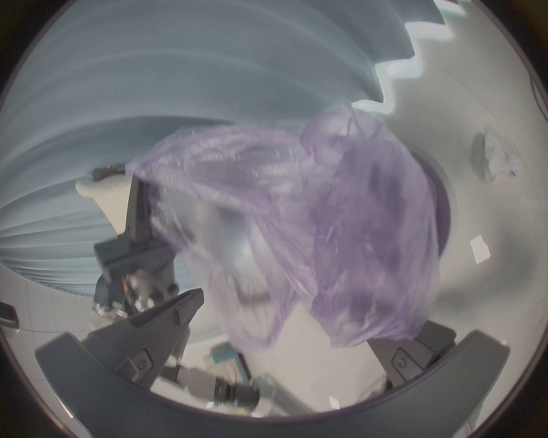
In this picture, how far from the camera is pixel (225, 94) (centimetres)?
Approx. 24.5 centimetres.
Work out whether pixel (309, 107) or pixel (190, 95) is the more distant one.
Pixel (309, 107).
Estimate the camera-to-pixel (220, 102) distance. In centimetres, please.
Approx. 25.0 centimetres.
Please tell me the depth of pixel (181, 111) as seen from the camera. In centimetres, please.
Approx. 22.3 centimetres.
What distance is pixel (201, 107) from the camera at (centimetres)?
Approx. 23.8 centimetres.
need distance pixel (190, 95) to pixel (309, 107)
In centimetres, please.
Approx. 30.1 centimetres.
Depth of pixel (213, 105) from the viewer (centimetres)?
Approx. 24.8 centimetres.
